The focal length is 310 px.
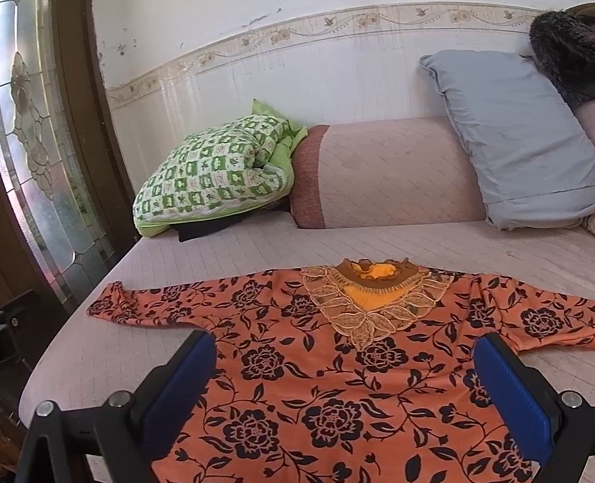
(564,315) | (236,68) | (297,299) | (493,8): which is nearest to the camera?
(564,315)

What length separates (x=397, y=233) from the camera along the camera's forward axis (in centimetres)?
70.5

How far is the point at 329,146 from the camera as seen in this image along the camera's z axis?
0.81 m

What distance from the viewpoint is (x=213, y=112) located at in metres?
1.10

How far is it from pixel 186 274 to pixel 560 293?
2.589 ft

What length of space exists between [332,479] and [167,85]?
134.3 centimetres

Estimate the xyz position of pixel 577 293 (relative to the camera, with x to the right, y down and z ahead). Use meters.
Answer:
(0.488, 0.095, 0.375)

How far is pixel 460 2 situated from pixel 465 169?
0.58m

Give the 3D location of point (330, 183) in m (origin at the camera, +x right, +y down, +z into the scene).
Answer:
(0.084, -0.148, 0.780)

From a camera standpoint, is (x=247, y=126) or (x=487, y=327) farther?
(x=247, y=126)

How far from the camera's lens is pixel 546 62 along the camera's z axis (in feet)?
1.83

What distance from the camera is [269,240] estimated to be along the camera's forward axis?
31.10 inches

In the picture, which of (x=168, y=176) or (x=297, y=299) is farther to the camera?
(x=168, y=176)

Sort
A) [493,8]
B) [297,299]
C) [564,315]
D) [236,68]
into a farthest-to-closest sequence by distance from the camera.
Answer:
[236,68]
[493,8]
[297,299]
[564,315]

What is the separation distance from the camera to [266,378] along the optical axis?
41.3cm

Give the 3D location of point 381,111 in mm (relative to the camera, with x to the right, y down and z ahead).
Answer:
(267, -428, 929)

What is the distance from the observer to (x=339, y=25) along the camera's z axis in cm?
81.6

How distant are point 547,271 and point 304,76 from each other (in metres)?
0.91

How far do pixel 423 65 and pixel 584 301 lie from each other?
77.2cm

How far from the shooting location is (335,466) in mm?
277

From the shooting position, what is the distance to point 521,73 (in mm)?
606

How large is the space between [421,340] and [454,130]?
0.58 meters
